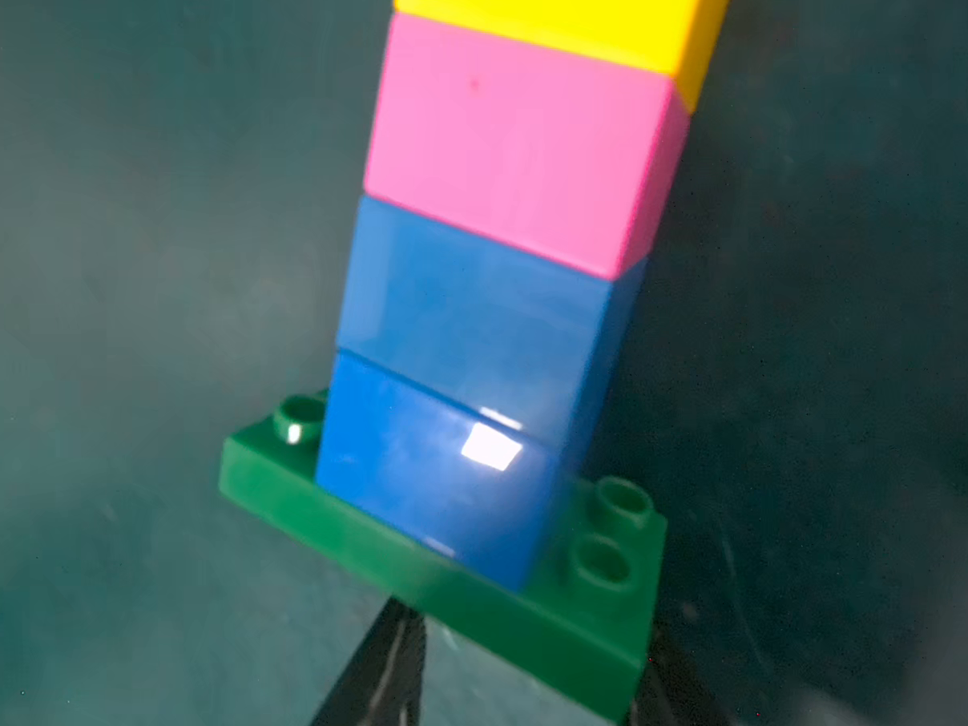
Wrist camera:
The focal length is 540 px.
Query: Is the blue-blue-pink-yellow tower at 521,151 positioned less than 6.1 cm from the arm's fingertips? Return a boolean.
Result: False
